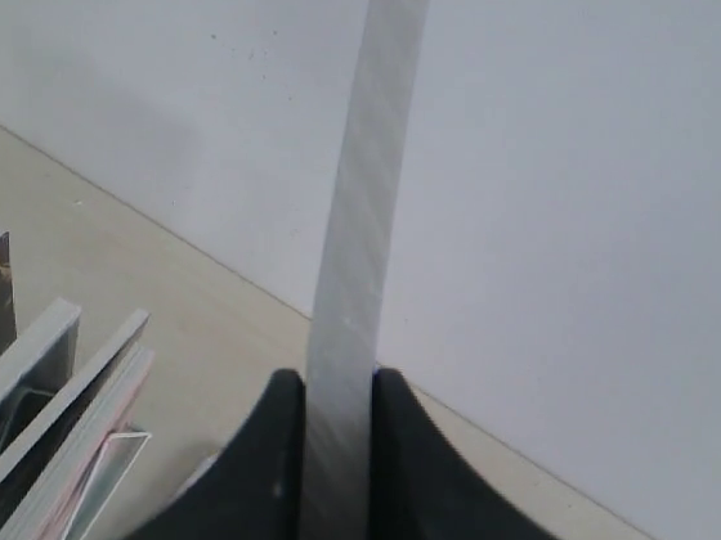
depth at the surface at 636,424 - 66.3 cm
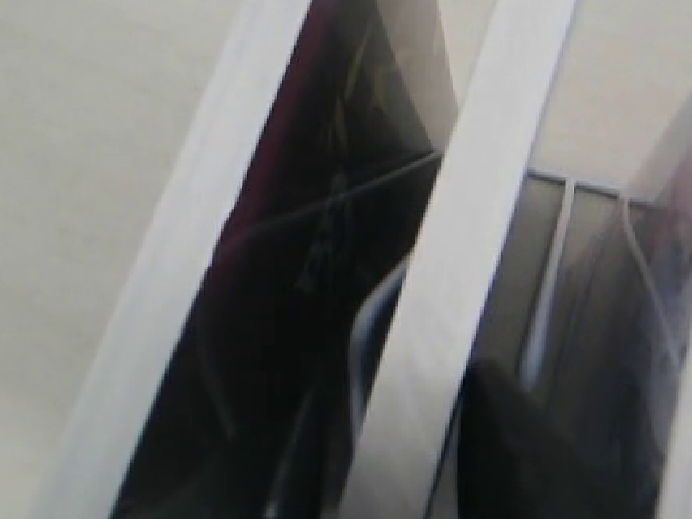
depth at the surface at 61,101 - 37.4 cm
